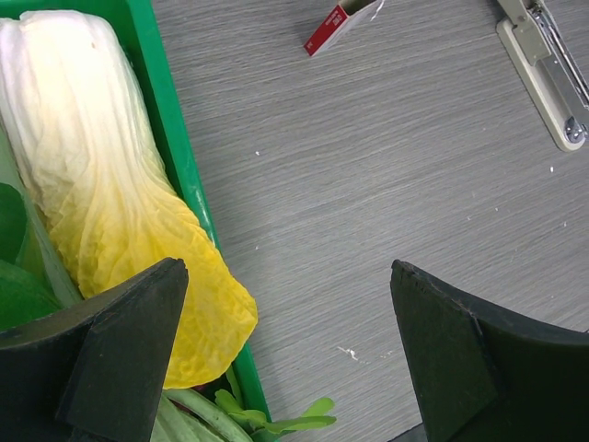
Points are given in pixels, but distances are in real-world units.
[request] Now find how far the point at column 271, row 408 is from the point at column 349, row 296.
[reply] 113 millimeters
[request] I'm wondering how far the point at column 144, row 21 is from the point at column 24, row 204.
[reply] 121 millimeters
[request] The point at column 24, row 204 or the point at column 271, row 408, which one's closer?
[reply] The point at column 24, row 204
